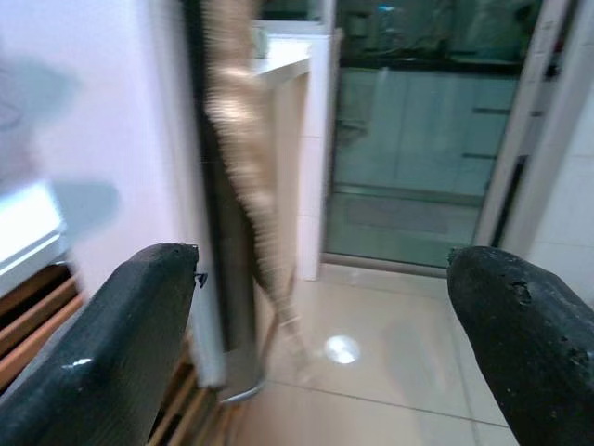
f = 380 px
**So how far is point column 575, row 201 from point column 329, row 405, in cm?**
85

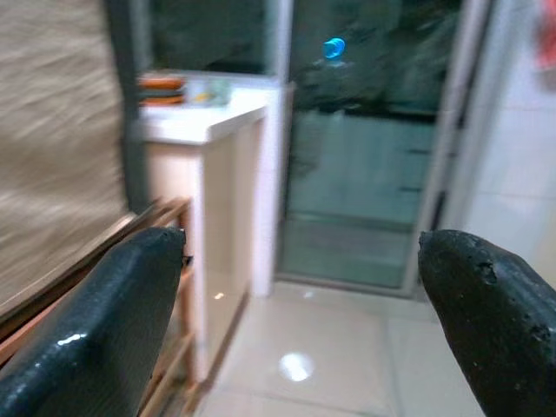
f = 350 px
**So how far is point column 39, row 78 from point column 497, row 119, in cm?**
115

